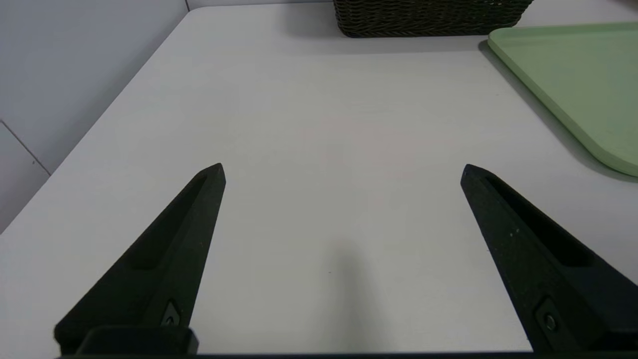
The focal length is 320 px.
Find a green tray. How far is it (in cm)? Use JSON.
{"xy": [573, 75], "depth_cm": 34.1}
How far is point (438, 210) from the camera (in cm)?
22.3
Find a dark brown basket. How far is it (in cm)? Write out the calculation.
Position in the image: (428, 17)
Edge pixels: (336, 18), (520, 18)
Size in the image = 520 − 336 = 184 px
Physical size ≈ 23.8 cm
Depth = focal length × physical size / size in the image = 320 × 23.8 / 184 = 41.4 cm
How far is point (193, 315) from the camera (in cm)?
17.7
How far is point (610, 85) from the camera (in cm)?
32.4
